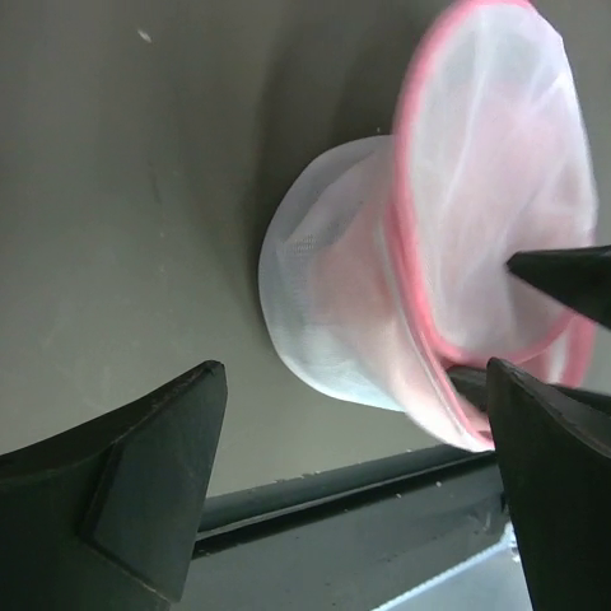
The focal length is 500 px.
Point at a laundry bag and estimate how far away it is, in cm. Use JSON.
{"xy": [387, 289], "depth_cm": 18.9}
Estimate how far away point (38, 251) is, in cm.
19.2
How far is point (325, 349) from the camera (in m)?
0.236
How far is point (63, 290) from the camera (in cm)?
20.3
